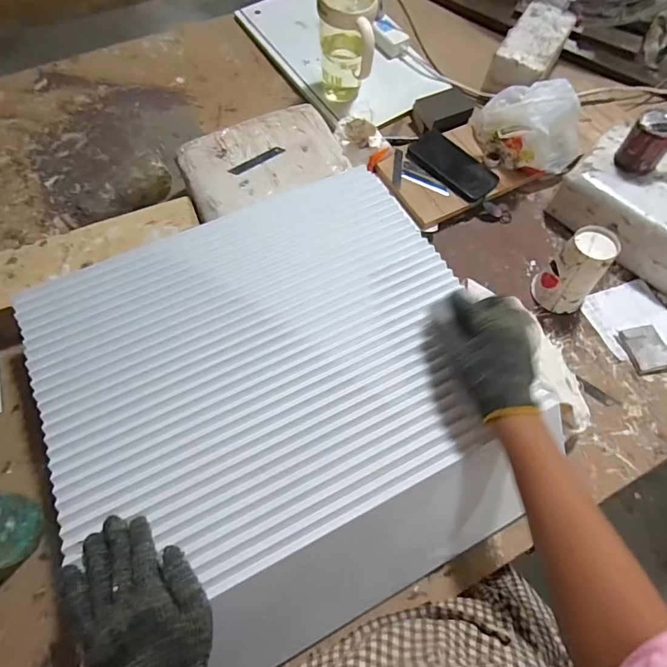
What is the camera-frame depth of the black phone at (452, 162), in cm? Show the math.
Opposite edges: (416, 140), (488, 194)
Real size across the line of sight ≈ 16.9 cm
Size in the image = √((488 - 416)² + (194 - 140)²) = 90 px
Focal length ≈ 420 px
Depth = focal length · real size / size in the image = 420 · 16.9 / 90 = 78.9 cm
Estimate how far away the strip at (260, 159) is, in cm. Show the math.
Opposite edges: (231, 173), (282, 148)
Real size across the line of sight ≈ 9.6 cm
Size in the image = √((282 - 231)² + (173 - 148)²) = 57 px
Depth = focal length · real size / size in the image = 420 · 9.6 / 57 = 70.7 cm
